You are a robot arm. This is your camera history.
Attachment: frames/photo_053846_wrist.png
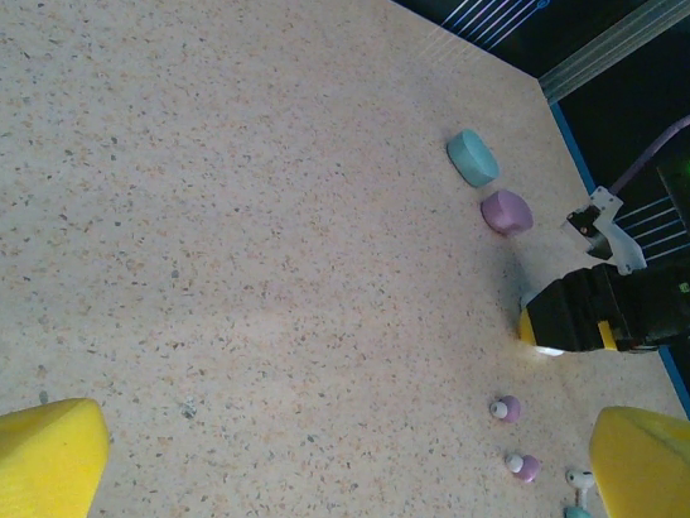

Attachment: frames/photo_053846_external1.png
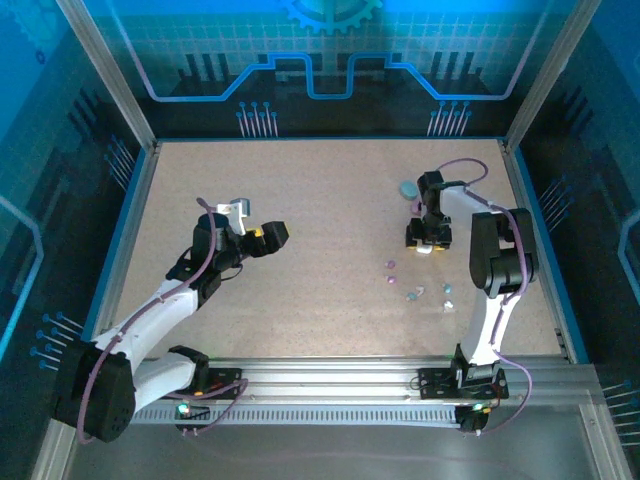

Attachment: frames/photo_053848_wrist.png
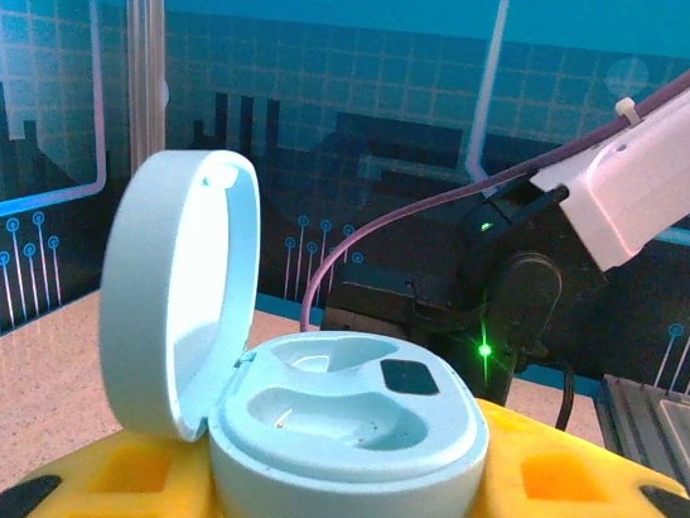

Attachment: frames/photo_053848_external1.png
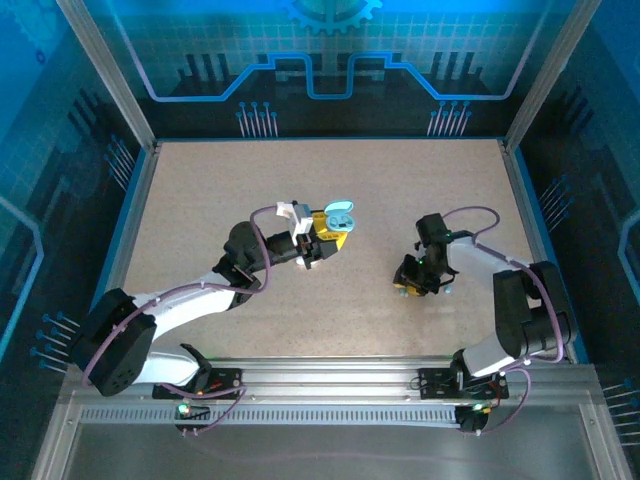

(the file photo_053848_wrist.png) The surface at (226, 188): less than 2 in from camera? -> No
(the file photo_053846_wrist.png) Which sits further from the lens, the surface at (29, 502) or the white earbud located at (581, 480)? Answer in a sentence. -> That's the white earbud located at (581, 480).
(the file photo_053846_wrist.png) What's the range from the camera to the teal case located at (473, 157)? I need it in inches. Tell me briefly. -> About 19.1 in.
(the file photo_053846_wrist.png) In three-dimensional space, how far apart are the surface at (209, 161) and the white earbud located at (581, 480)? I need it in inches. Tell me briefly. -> Close to 15.3 in.
